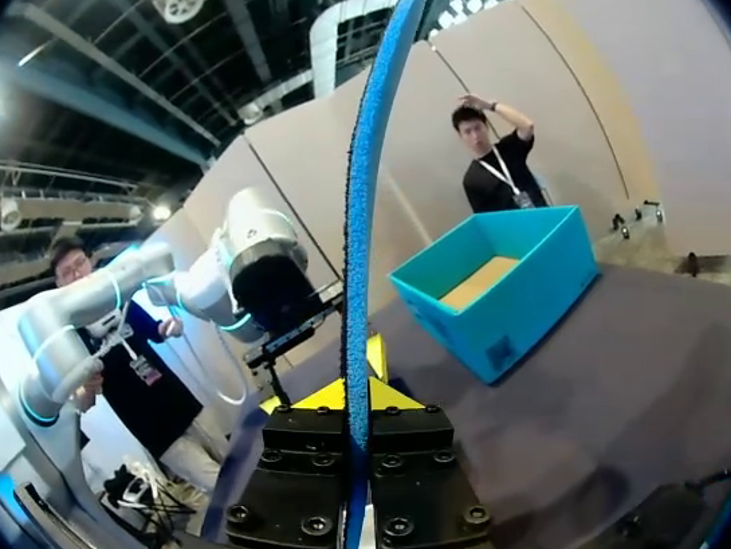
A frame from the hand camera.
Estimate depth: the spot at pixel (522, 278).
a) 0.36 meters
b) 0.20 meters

a

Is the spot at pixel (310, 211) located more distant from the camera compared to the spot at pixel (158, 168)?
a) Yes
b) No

b

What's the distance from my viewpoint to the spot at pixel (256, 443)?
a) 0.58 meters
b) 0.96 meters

a

